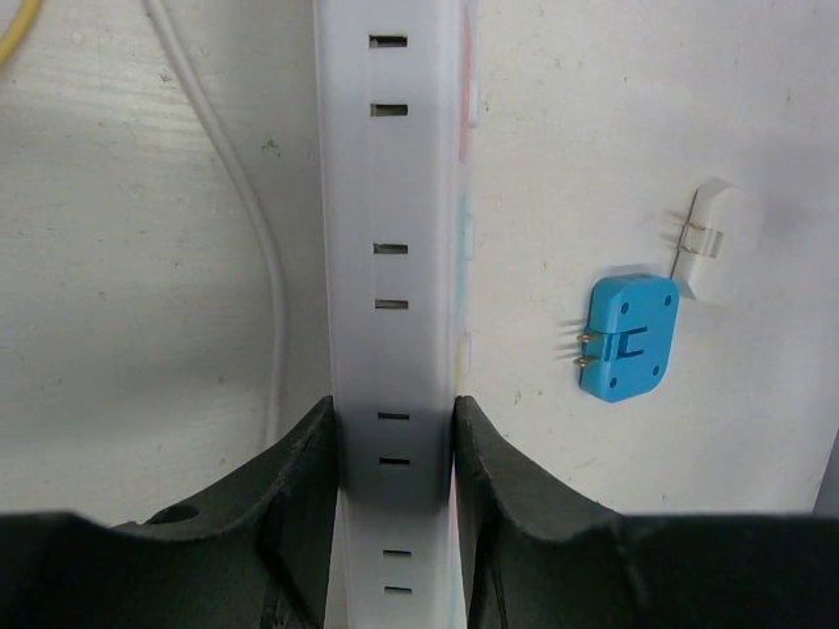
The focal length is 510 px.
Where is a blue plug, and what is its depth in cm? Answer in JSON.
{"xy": [627, 340], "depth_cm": 25.8}
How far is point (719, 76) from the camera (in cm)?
26.6
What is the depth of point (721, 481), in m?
0.40
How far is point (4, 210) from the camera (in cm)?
12.9
